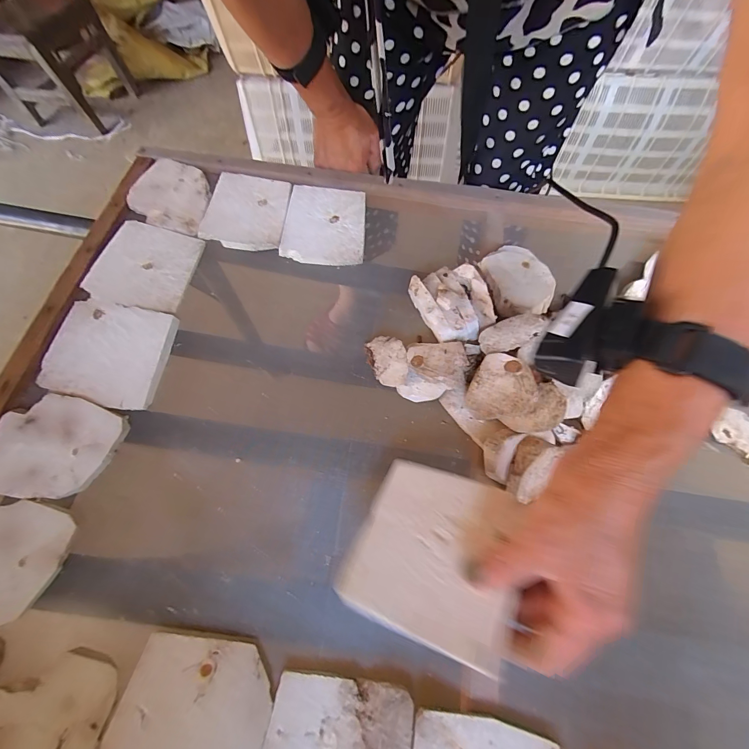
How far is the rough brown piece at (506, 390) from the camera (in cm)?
33.1
